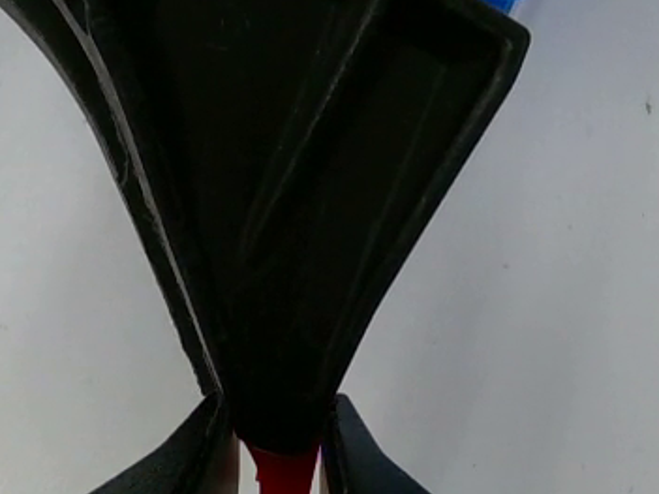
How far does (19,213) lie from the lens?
0.412 m

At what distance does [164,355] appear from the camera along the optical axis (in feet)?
1.281

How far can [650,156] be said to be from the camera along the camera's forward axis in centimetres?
44.4

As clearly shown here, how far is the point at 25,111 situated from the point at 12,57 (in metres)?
0.037

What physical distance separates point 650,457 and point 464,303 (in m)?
0.128

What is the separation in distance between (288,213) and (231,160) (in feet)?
0.040

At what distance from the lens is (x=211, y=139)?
0.116 metres

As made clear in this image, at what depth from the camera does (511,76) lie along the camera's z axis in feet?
0.384

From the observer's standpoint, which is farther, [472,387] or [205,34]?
[472,387]

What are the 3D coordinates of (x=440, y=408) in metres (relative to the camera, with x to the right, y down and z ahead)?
(0.059, 0.087, 0.389)

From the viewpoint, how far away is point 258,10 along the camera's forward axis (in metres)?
0.115

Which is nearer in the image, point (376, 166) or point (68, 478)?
point (376, 166)

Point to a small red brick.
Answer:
(280, 483)

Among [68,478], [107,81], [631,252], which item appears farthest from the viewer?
[631,252]

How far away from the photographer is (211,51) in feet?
0.374

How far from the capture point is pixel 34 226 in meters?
0.410

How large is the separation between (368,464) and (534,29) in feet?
1.375

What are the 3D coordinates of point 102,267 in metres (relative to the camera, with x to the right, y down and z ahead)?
(-0.126, 0.012, 0.405)
